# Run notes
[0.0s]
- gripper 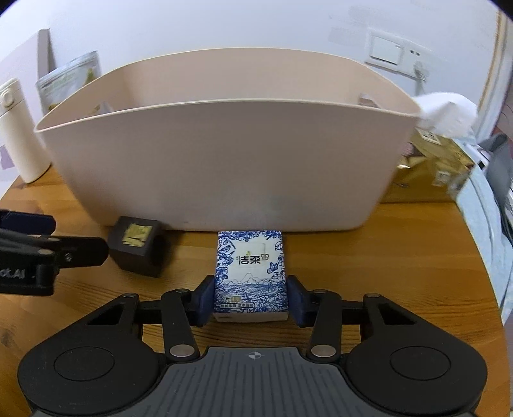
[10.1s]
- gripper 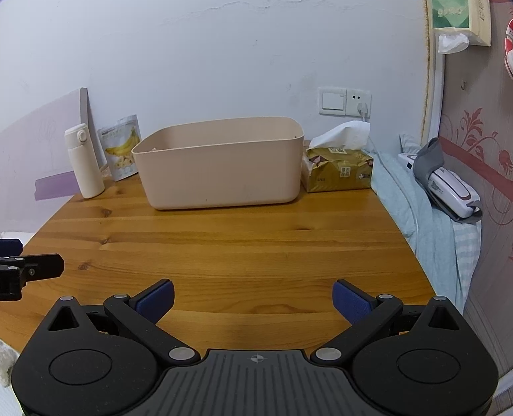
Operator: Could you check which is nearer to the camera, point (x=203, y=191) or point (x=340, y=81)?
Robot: In this photo, of point (x=203, y=191) and point (x=340, y=81), the one closer to the camera is point (x=203, y=191).
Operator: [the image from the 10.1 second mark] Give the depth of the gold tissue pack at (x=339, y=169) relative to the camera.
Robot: Measured from the camera, the gold tissue pack at (x=339, y=169) is 433 mm away.
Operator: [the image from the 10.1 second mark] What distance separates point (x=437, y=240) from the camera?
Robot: Point (x=437, y=240) has a depth from the camera of 435 mm.
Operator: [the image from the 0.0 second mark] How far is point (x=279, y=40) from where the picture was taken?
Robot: Point (x=279, y=40) is at a depth of 382 mm.
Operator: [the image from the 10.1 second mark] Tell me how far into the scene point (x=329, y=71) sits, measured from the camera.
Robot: Point (x=329, y=71) is at a depth of 649 mm.
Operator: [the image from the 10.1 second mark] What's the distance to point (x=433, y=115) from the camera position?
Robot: The z-distance from the camera to point (x=433, y=115) is 643 mm.
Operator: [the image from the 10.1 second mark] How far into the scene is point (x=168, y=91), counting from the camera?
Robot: From the lens, point (x=168, y=91) is about 691 mm away.
